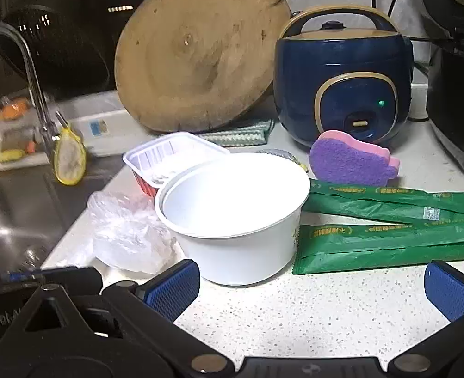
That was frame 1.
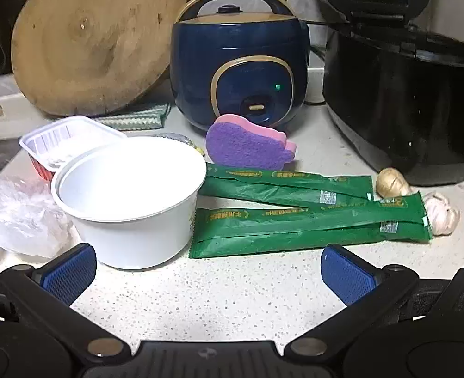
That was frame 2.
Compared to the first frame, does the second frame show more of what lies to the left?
No.
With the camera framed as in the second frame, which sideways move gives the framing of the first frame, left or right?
Left.
